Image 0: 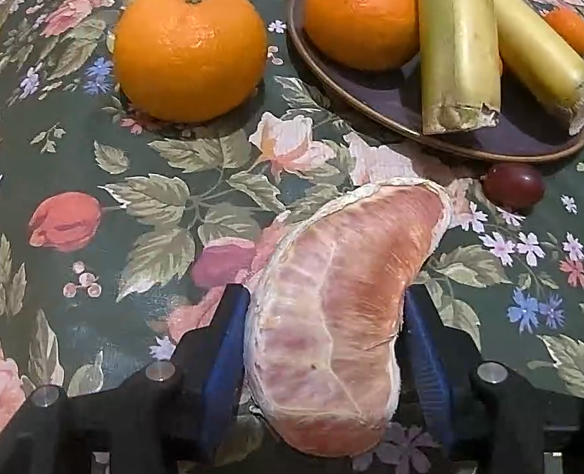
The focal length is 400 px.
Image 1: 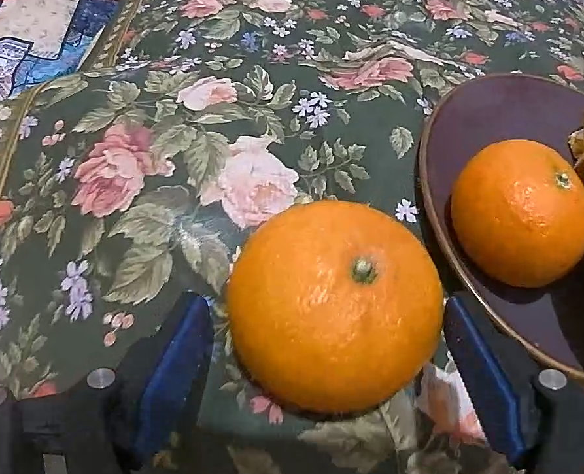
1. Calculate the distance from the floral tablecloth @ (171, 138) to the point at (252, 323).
approx. 113 millimetres
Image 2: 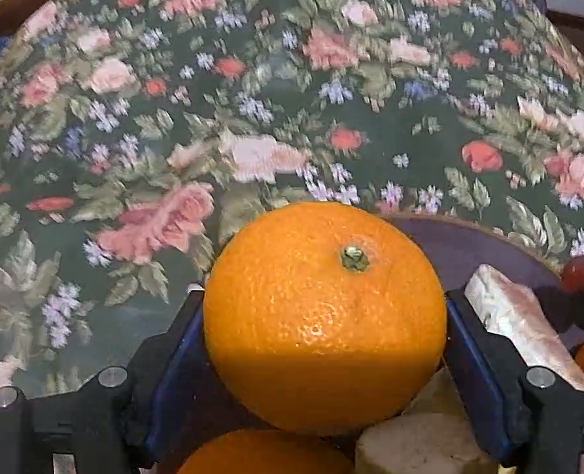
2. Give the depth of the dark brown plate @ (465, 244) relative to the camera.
approx. 163 millimetres
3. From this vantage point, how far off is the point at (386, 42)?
approx. 318 millimetres
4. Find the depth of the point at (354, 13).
approx. 328 millimetres
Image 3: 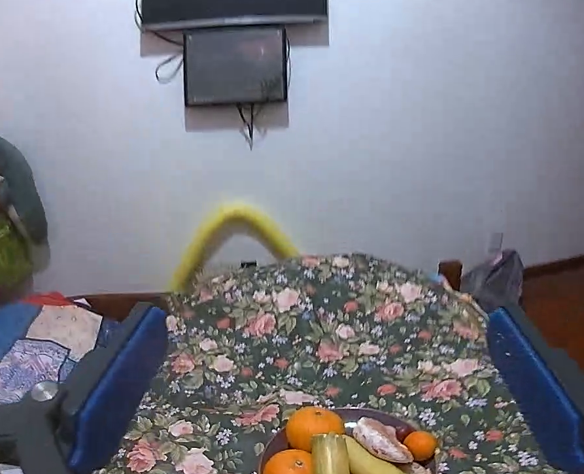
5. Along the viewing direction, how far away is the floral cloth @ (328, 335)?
approx. 725 millimetres
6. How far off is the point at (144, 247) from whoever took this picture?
approx. 1646 millimetres
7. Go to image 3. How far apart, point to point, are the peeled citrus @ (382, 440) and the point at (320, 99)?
approx. 1389 millimetres
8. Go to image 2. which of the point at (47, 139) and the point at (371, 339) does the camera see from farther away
the point at (47, 139)
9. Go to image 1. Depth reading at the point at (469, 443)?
approx. 119 millimetres
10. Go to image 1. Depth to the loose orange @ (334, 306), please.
approx. 97 millimetres
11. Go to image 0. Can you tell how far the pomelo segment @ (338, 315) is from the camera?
approx. 103 millimetres
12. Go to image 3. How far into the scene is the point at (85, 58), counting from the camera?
approx. 1367 millimetres
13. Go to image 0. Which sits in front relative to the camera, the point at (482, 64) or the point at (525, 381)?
the point at (525, 381)
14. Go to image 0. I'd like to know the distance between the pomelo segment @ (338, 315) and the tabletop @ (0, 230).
approx. 127 millimetres
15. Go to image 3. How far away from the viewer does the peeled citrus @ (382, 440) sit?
approx. 362 millimetres
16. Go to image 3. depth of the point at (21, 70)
approx. 1337 millimetres
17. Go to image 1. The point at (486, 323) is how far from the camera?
approx. 92 millimetres
